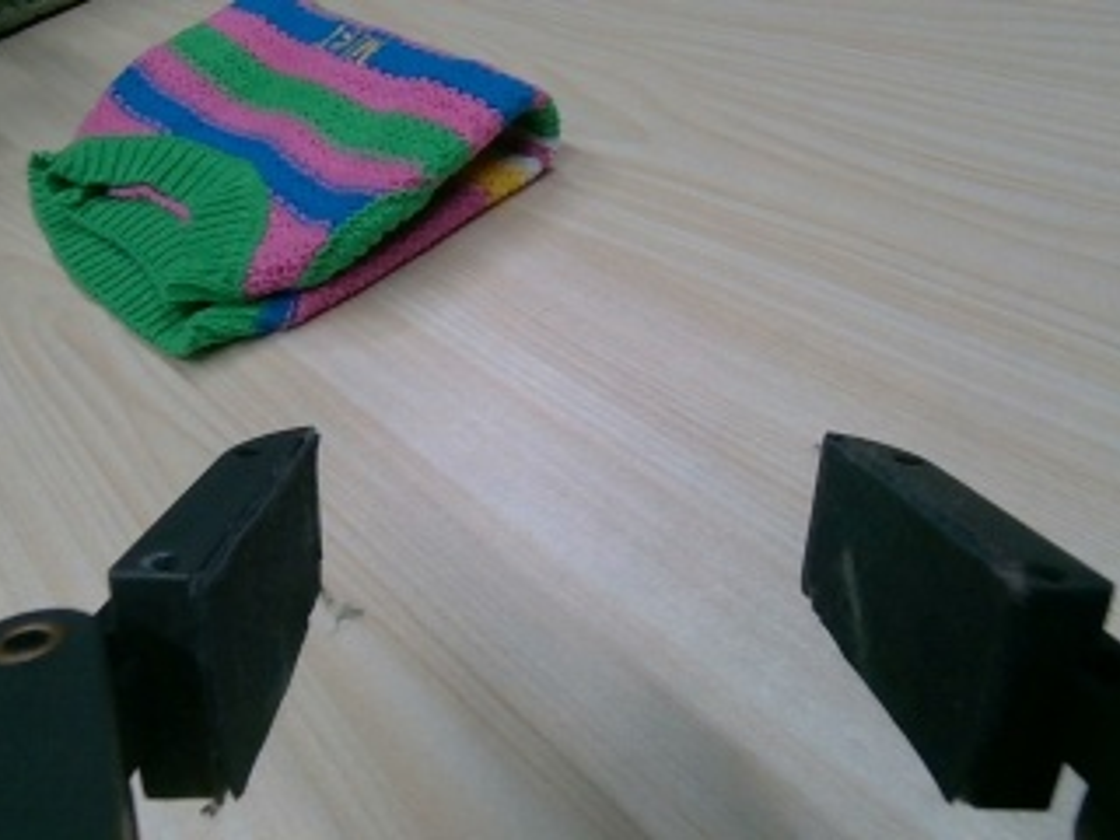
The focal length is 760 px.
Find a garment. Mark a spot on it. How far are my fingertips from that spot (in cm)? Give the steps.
Where the fingertips would meet: at (549, 464), depth: about 11.2 cm
Garment: at (295, 145), depth: about 23.9 cm
Forward = object depth - fingertip depth = 23.9 - 11.2 = 12.7 cm
Right of the fingertips: about -7.0 cm
Down from the fingertips: about -9.3 cm
Distance = sqrt(forward^2 + right^2 + down^2) = sqrt(12.7^2 + (-7.0)^2 + (-9.3)^2) = 17.2 cm
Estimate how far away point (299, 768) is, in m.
0.134
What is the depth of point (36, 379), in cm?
21.4
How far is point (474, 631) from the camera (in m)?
0.145
